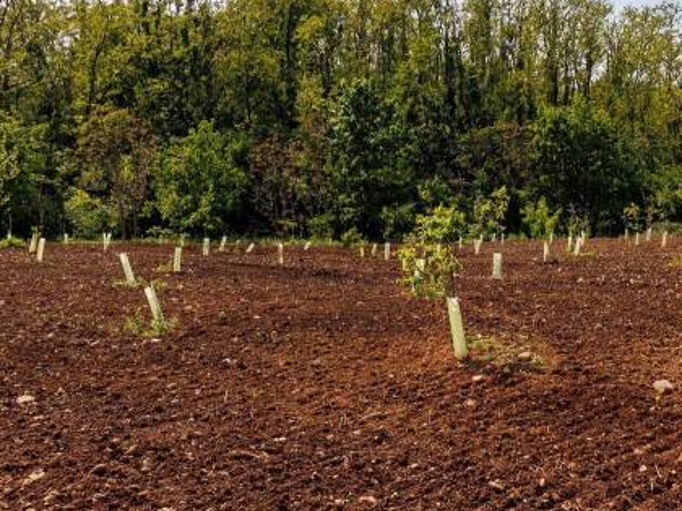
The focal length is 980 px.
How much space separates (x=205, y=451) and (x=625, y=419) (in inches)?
126

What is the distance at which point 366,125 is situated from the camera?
36226 millimetres

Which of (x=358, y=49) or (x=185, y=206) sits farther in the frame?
(x=358, y=49)

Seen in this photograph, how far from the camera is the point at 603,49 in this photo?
44.5m

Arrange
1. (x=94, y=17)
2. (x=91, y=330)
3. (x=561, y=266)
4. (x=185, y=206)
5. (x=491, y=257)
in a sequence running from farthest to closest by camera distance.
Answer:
1. (x=94, y=17)
2. (x=185, y=206)
3. (x=491, y=257)
4. (x=561, y=266)
5. (x=91, y=330)

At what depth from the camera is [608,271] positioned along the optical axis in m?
18.8

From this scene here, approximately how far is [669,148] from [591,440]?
127ft

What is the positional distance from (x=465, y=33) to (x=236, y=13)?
403 inches

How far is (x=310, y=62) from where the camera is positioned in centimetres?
4465

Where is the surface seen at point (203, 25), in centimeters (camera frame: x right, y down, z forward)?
(-585, -1008, 4388)

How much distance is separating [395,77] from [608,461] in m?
37.4

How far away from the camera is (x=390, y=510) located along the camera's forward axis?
20.9 feet

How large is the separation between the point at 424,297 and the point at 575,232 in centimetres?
1912

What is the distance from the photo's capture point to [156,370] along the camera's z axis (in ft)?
33.1

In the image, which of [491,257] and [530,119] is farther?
[530,119]

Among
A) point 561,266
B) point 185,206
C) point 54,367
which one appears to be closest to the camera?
point 54,367

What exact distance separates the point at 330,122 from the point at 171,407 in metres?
28.8

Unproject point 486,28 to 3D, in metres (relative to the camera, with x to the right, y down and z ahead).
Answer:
(6.59, -10.34, 43.91)

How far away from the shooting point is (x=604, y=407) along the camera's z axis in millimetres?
7778

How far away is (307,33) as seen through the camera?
142 ft

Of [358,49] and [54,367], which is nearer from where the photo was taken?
[54,367]

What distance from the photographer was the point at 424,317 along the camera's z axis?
12.8 metres

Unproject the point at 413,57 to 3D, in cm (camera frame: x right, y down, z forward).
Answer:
(320, -871, 4294)
